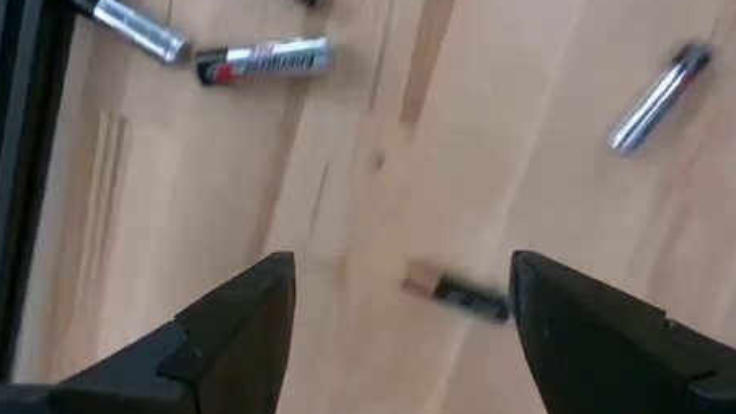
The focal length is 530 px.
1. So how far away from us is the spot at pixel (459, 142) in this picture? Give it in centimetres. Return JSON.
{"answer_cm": 20.0}
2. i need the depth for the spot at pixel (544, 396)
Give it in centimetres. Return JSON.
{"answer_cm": 9.5}
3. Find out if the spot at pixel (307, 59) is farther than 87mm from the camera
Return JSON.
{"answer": true}
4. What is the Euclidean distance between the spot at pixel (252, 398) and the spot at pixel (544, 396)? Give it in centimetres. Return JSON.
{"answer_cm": 5.2}
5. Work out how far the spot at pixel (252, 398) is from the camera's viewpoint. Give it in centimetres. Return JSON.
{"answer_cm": 7.8}
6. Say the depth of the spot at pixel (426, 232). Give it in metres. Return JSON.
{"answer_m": 0.209}
